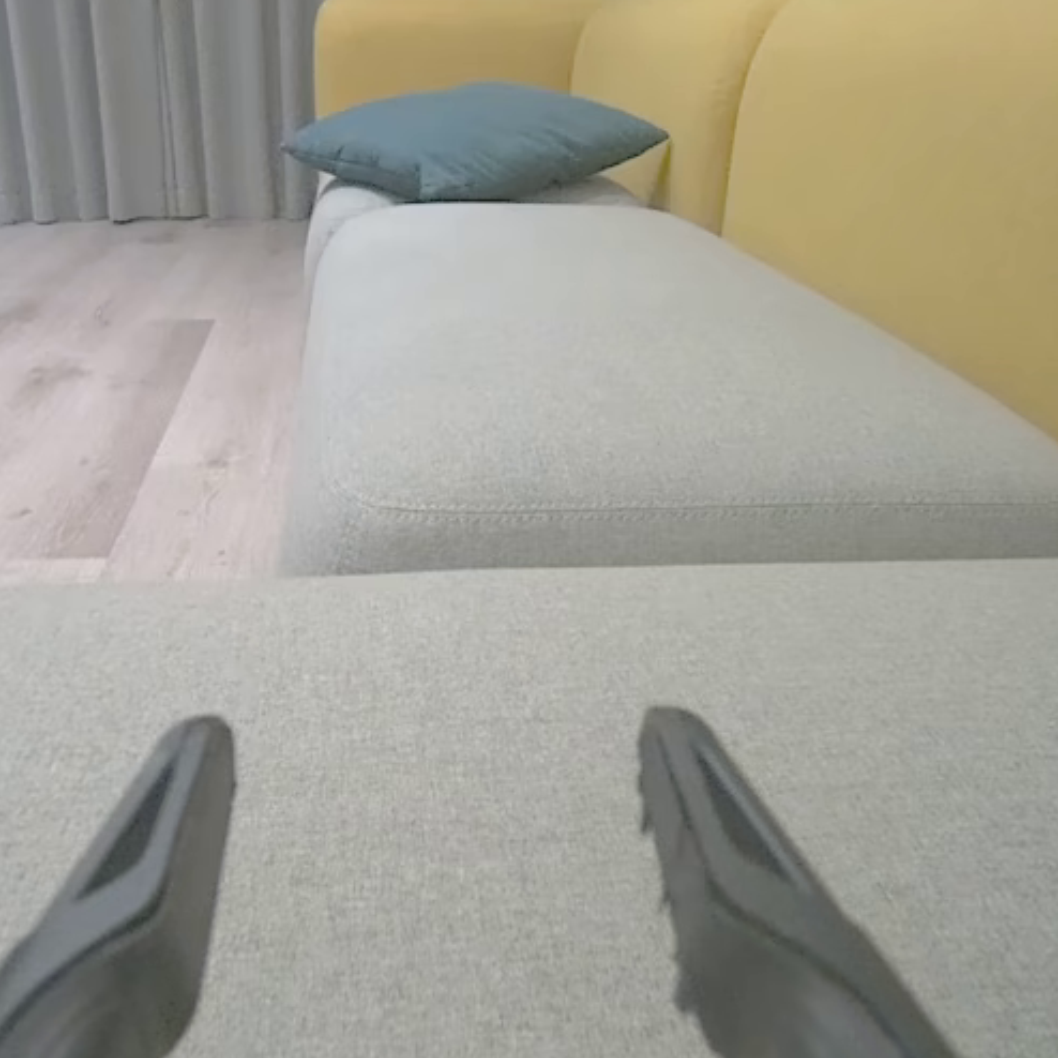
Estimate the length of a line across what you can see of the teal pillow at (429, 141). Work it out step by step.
Actual span ≈ 63.7 cm
Edges: (288, 141), (660, 141)
Span in pixels = 660 - 288 = 372 px
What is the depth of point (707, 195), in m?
1.634
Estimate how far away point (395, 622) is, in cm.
44.5
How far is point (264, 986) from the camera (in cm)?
27.2
